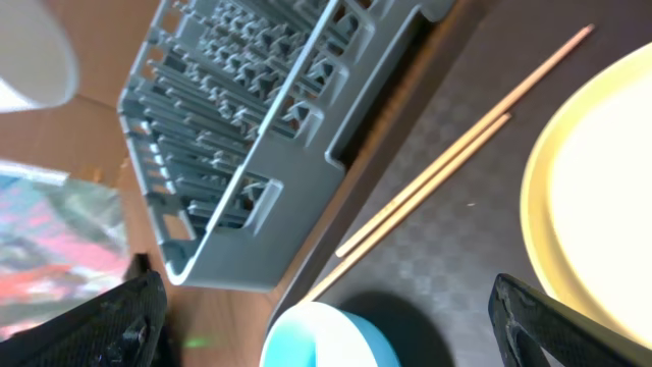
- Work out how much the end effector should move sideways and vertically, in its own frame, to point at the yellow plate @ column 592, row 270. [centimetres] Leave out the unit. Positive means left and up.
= -14.6, -4.6
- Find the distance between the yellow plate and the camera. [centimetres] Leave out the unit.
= 17.8
